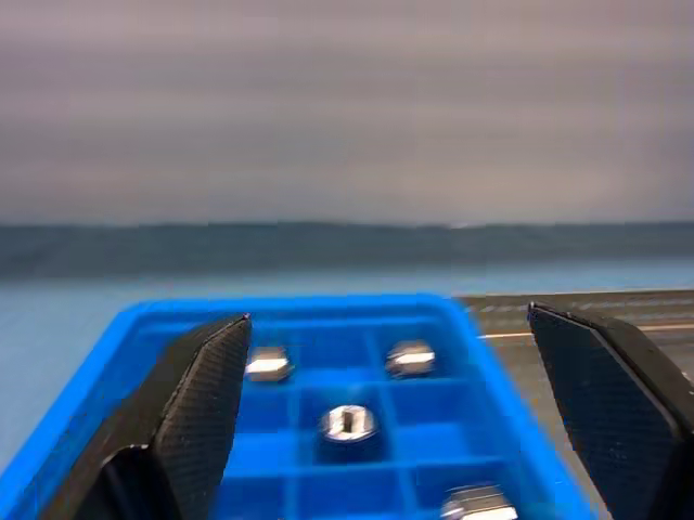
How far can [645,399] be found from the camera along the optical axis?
0.210 feet

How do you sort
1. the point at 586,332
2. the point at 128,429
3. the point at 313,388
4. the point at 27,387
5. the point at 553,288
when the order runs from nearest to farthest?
the point at 128,429, the point at 586,332, the point at 313,388, the point at 27,387, the point at 553,288

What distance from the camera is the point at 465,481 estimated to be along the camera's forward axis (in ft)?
0.652

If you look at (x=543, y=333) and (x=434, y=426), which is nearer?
(x=543, y=333)

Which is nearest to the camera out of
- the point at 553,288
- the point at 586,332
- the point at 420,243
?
the point at 586,332

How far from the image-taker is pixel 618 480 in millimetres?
71

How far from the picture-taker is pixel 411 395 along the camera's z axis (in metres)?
0.243

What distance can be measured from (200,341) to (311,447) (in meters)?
0.174

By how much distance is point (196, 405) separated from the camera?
0.234ft

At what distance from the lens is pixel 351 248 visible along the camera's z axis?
1.593 feet

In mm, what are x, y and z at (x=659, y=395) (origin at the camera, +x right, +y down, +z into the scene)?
(46, 20, 63)

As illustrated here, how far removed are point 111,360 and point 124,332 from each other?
2.0cm

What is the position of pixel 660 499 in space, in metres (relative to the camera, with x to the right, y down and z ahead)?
(0.046, 0.035, 0.062)

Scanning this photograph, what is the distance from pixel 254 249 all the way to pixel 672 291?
1.363 ft

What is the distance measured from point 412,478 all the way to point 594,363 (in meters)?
0.145

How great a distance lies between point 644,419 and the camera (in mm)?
64

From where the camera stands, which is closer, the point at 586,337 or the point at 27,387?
the point at 586,337

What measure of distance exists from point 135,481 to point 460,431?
218 mm

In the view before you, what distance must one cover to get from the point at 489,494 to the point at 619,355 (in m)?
0.149

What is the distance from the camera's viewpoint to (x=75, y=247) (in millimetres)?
481

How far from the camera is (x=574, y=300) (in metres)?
0.376

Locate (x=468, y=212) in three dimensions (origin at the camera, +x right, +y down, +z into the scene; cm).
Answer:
(15.9, -6.4, 55.9)

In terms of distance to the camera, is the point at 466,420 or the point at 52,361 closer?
the point at 466,420
